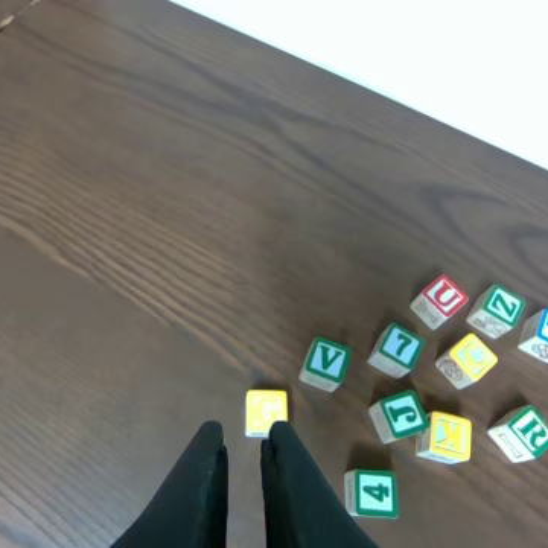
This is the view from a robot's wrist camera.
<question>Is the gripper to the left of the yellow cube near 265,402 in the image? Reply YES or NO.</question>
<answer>YES</answer>
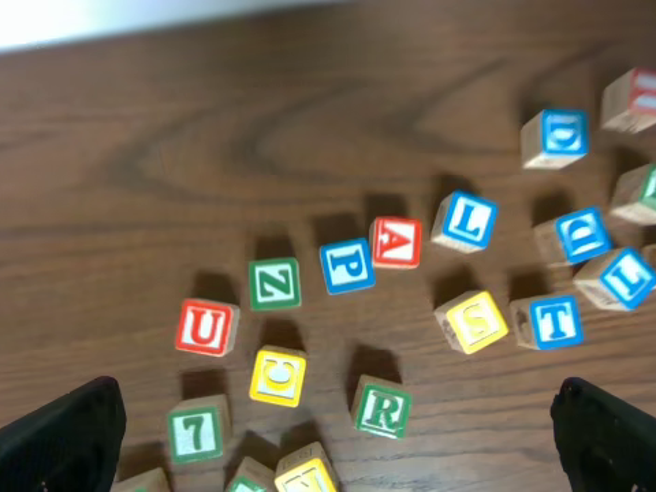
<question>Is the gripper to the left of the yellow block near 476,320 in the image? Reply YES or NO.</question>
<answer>YES</answer>
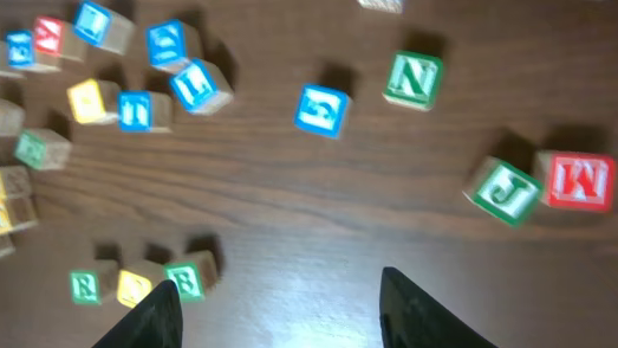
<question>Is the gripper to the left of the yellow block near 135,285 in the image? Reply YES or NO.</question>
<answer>NO</answer>
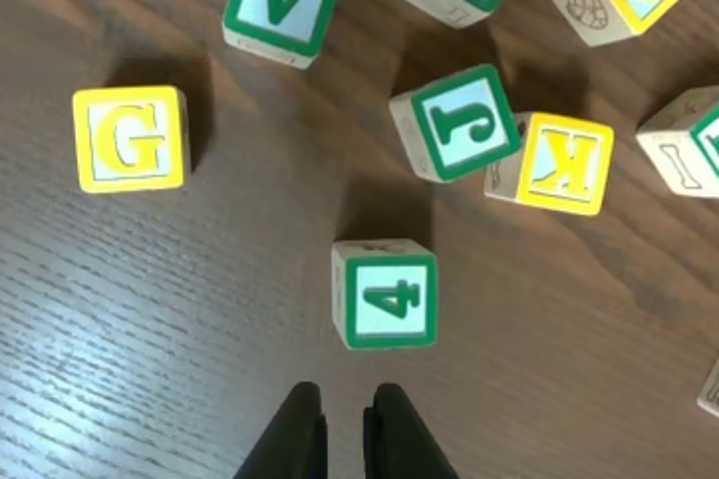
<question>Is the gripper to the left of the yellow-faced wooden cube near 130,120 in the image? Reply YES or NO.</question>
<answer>NO</answer>
